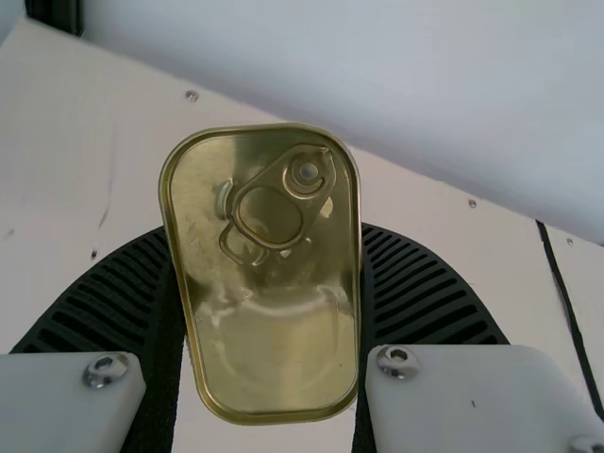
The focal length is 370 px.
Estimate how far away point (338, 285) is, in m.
0.104
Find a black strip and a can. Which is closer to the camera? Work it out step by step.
Black strip: pixel (576, 332), depth ≈ 55.4 cm
Can: pixel (259, 200), depth ≈ 9.8 cm
Depths: 9.8 < 55.4
Closer: can
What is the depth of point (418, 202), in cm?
51.2
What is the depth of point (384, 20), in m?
0.385
